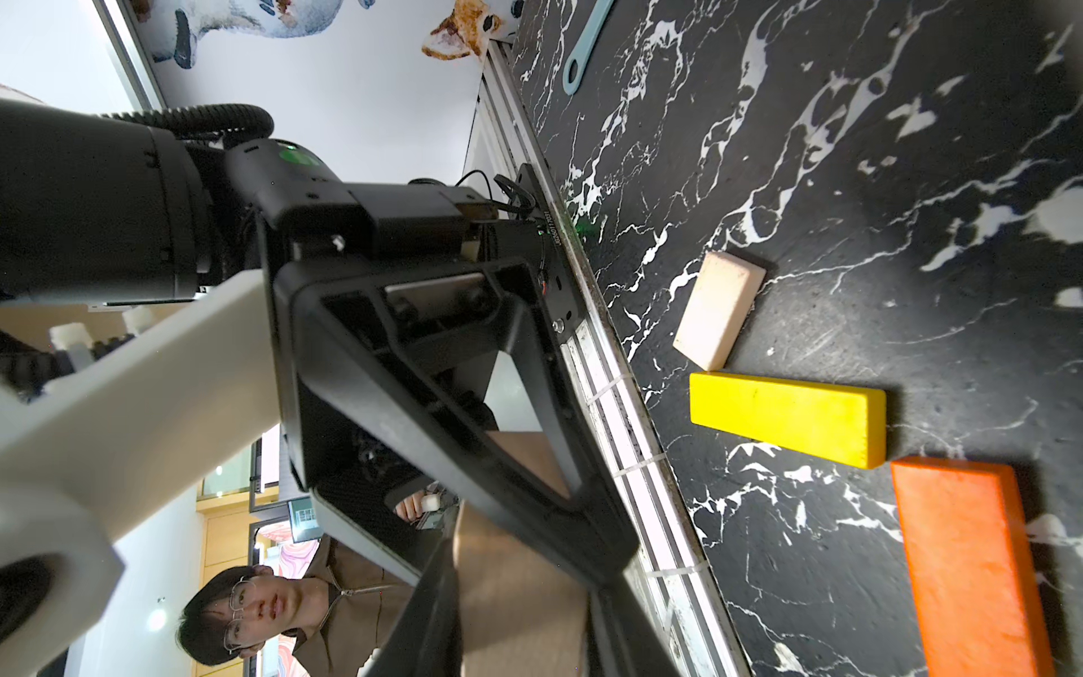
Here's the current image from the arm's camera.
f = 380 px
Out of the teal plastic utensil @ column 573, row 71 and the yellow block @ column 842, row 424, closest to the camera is the yellow block.
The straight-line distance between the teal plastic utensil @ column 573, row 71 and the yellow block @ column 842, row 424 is 0.34 m.
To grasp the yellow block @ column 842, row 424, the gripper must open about 0.03 m.
